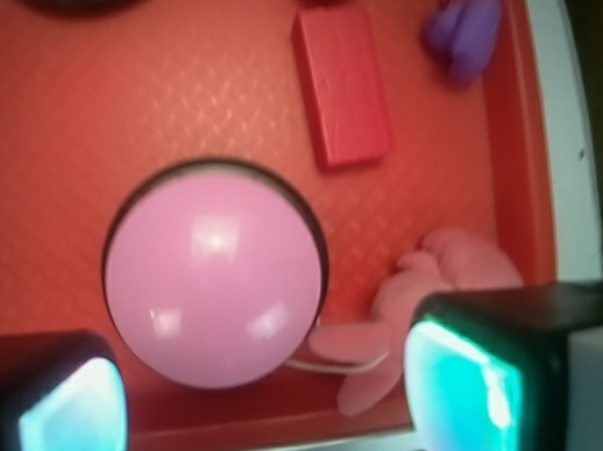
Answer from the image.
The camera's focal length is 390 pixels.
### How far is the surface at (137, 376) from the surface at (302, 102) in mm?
126 millimeters

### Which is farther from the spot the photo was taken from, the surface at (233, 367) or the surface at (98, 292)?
the surface at (98, 292)

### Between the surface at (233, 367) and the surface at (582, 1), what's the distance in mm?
226 millimeters

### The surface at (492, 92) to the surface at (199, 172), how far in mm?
131 millimeters

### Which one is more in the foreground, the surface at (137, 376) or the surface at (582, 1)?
the surface at (137, 376)

